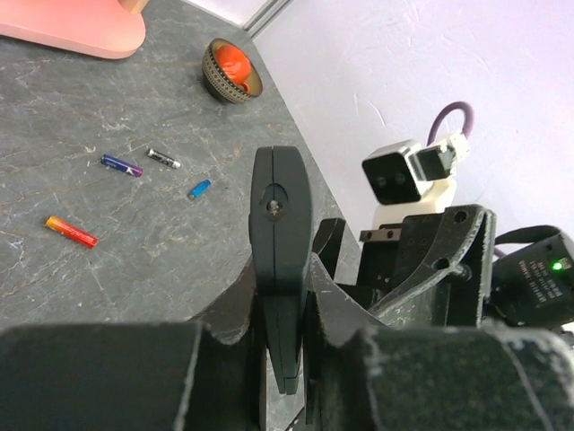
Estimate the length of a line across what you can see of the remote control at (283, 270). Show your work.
True span ≈ 1.2 cm
Opposite edges: (254, 270), (308, 270)
Span in pixels = 308 - 254 = 54 px
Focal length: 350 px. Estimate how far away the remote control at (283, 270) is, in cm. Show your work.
Depth = focal length × true span / span in pixels = 350 × 1.2 / 54 = 7.8 cm
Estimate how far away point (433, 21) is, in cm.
68.4
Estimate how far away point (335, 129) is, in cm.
80.4
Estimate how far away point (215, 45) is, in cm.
55.9
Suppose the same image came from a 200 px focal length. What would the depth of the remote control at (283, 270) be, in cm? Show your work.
Depth = focal length × true span / span in pixels = 200 × 1.2 / 54 = 4.4 cm
